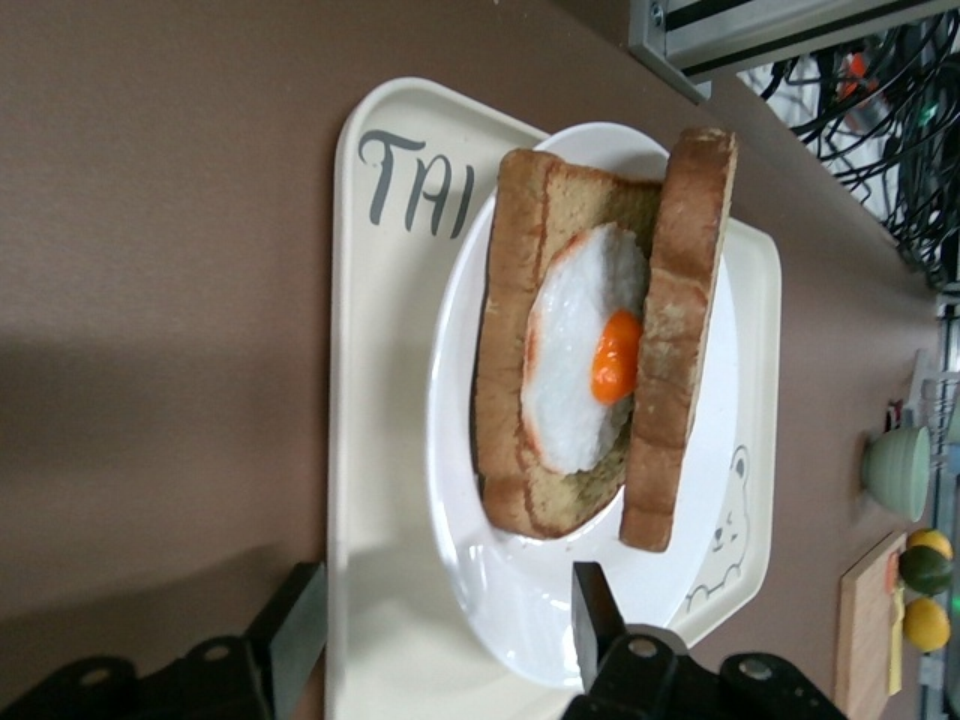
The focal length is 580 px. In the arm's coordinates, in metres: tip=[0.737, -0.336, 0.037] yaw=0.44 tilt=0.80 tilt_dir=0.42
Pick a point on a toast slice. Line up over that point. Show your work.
Toast slice: at (558, 195)
Going straight down, the gripper lands at: (367, 548)
Error right in the image ≈ 0.039 m
Error up in the image ≈ 0.112 m
Image right, in the arm's axes = (cos(yaw), sin(yaw)) = (cos(0.44), sin(0.44)) = (0.905, 0.426)
Image up, in the arm's axes = (-sin(yaw), cos(yaw)) = (-0.426, 0.905)
Move = error right * image right + error up * image up = 0.039 * (0.905, 0.426) + 0.112 * (-0.426, 0.905) = (-0.012, 0.118) m
Goal = tip + move = (0.737, -0.336) + (-0.012, 0.118) = (0.725, -0.218) m
Length of the move = sqrt((-0.012)^2 + 0.118^2) = 0.119 m
Lined up to begin with (within 0.02 m)? 0.119 >= 0.02, so no
